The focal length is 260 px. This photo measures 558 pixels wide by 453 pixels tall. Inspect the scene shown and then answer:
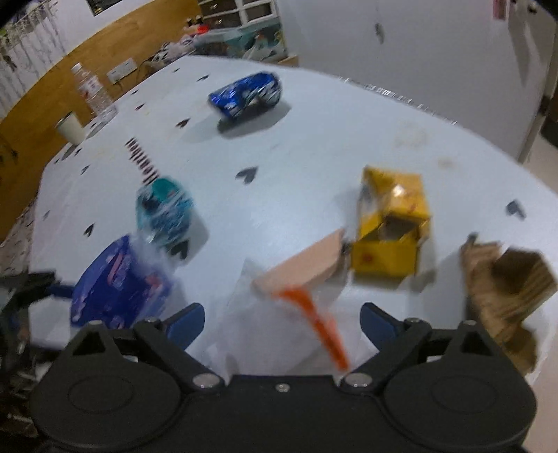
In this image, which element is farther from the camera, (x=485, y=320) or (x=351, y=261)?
(x=351, y=261)

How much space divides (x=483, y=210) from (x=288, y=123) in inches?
10.73

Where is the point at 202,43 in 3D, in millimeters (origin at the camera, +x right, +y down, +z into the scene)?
(-406, -978, 948)

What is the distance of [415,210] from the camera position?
0.183 m

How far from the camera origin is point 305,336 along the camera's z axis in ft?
0.474

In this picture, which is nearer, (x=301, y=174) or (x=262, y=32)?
(x=301, y=174)

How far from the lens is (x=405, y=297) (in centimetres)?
18.7

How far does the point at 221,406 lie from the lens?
4.7 cm

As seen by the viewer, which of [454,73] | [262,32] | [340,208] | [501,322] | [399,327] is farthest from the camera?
[262,32]

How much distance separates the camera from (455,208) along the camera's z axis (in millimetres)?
214

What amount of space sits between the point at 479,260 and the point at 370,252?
9.6 centimetres

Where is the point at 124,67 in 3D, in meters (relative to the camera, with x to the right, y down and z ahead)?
(-0.899, -0.980, 0.990)

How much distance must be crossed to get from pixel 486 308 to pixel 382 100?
0.320 m

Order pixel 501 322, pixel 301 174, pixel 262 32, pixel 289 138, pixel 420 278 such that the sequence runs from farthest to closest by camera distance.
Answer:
1. pixel 262 32
2. pixel 289 138
3. pixel 301 174
4. pixel 420 278
5. pixel 501 322

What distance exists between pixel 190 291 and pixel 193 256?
38 mm

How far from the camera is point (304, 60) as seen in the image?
1.038 metres

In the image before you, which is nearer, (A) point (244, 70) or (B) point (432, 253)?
(B) point (432, 253)

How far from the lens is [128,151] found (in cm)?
42.6

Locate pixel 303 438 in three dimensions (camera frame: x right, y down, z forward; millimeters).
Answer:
(3, 37, 38)

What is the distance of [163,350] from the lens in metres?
0.067

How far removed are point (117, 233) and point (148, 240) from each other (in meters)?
0.128

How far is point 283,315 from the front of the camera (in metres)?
0.148
